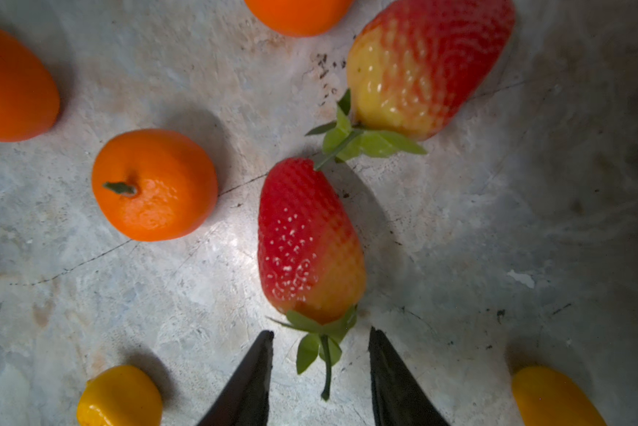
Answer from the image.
[request] Hey, is the hand aimed at the red-and-yellow strawberry at (425,51) to within about 0.05 m?
[reply] no
[request] Before approaching the tangerine at (155,178), how far must I move horizontally and vertically to be lined up?
[reply] 0.059 m left and 0.056 m up
[request] Quick check: fingertips to the tangerine at (155,178), along the approach axis, how far?
[reply] 0.020 m
[request] How much further along its pointing direction must the tool tip go to reach the level of the red-and-yellow strawberry at (425,51)?
[reply] 0.020 m
